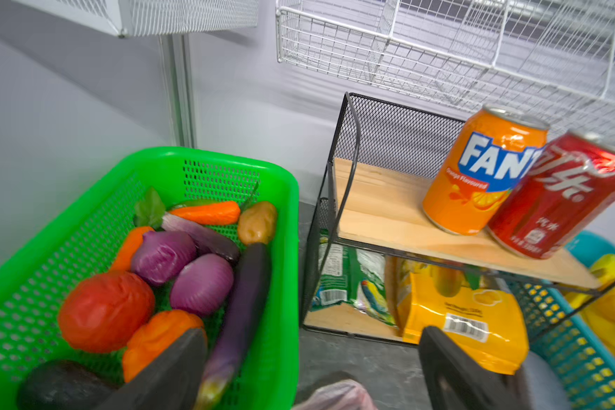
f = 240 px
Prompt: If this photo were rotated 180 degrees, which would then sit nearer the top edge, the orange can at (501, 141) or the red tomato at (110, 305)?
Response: The red tomato.

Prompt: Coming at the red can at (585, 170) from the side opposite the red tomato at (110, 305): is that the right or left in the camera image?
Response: Right.

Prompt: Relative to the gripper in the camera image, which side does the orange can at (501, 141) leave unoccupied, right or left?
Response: Left.

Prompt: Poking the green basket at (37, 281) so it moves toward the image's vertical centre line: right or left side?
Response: Left.

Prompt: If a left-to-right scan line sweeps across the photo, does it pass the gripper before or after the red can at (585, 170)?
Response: Before.

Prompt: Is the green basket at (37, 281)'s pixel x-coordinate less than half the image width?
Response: Yes.

